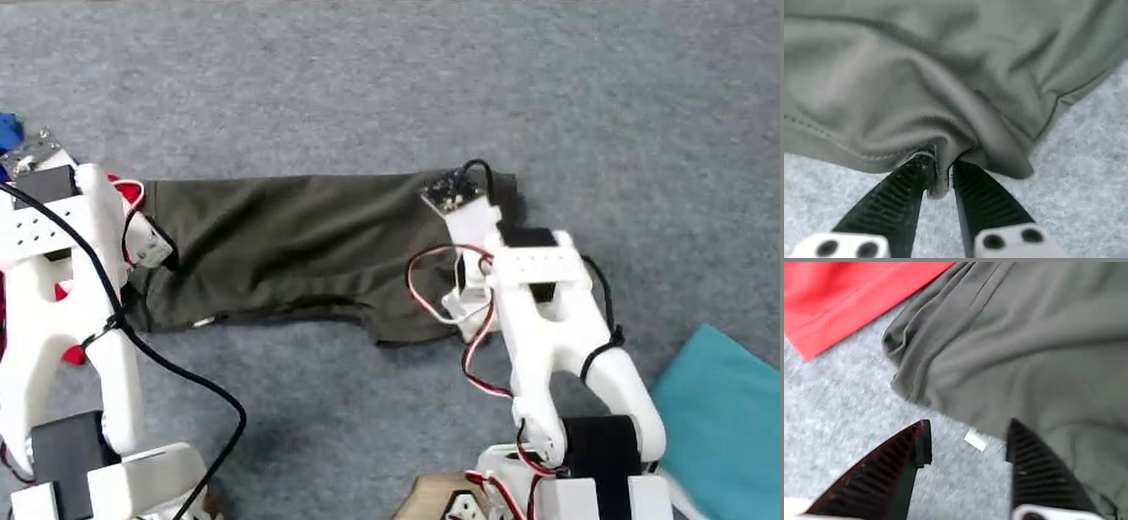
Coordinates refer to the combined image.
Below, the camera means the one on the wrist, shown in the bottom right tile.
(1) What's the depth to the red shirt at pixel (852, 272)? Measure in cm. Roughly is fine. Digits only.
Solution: 15
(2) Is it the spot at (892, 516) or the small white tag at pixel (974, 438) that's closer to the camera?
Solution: spot at (892, 516)
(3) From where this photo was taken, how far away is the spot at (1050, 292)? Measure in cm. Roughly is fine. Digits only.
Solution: 17
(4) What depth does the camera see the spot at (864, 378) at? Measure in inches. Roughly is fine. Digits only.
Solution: 7
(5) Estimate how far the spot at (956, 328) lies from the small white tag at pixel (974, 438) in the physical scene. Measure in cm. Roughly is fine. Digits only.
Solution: 8
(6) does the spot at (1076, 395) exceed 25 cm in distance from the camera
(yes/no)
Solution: No
